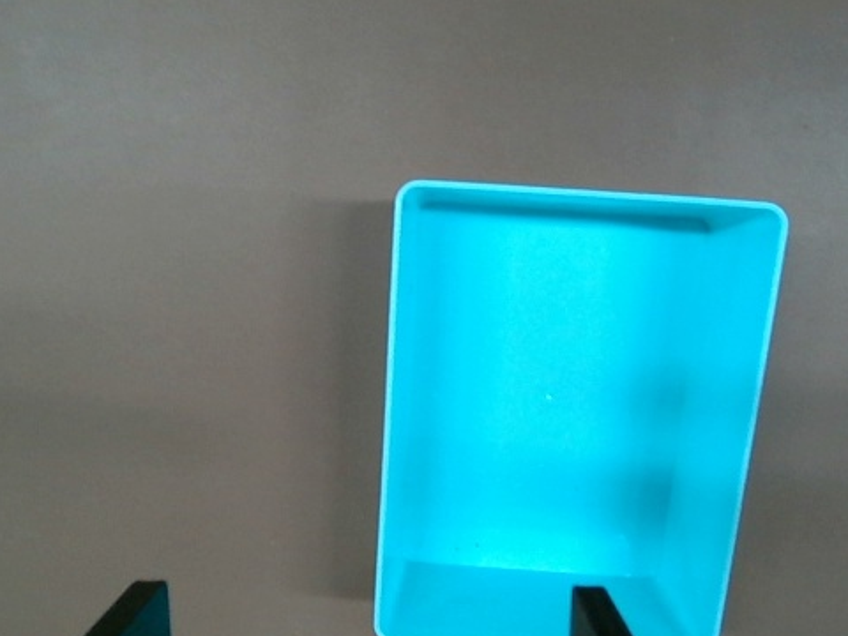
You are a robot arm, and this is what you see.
Tell me how the hand must move, in its own frame, to be at the turquoise bin at (x=580, y=333). (in cm) Answer in JSON. Positive means right and up and forward. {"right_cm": 13.9, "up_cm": 3.2, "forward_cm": 37.6}
